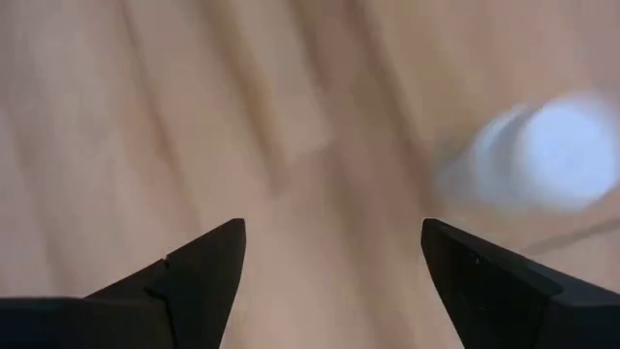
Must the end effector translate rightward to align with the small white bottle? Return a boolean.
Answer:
True
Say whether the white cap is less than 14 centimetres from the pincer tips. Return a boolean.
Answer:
True
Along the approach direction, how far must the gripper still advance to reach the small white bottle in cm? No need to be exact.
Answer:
About 3 centimetres.
